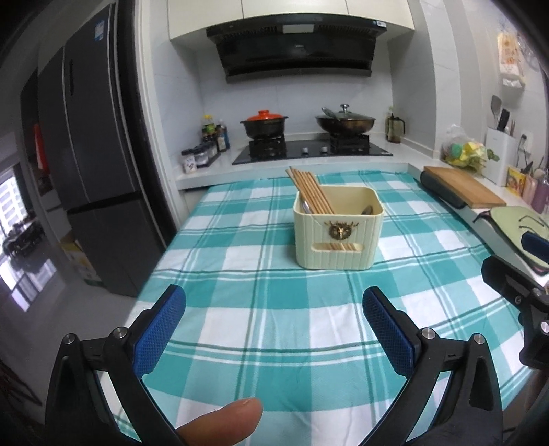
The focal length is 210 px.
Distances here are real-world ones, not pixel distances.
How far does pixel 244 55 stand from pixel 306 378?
130.1cm

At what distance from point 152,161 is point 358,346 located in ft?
2.91

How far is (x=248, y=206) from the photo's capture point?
66.2 centimetres

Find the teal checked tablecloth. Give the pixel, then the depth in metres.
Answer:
(261,309), 0.336 metres

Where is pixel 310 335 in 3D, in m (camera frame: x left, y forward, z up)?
(-0.056, 0.284, -0.161)

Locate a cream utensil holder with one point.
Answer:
[338,237]

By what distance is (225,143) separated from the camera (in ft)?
3.92

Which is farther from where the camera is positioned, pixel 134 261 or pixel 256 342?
pixel 134 261

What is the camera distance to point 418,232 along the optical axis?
0.45m

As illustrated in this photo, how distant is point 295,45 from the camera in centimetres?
80.7

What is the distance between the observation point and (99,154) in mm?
712

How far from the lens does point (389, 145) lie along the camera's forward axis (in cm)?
101.4

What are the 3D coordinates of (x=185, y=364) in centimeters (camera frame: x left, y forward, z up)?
(13.1, 25.1, -20.6)

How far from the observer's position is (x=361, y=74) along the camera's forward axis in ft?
3.10

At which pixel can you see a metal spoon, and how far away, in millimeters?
[368,210], 414 millimeters

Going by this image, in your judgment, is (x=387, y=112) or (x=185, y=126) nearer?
(x=185, y=126)

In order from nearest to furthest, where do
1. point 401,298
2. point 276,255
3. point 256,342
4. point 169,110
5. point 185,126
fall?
point 256,342
point 401,298
point 276,255
point 169,110
point 185,126

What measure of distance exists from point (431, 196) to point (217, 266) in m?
0.72

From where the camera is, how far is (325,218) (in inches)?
13.15

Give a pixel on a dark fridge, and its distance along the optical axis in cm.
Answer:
[96,172], 76.0 cm

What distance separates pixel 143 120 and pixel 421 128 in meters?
1.32
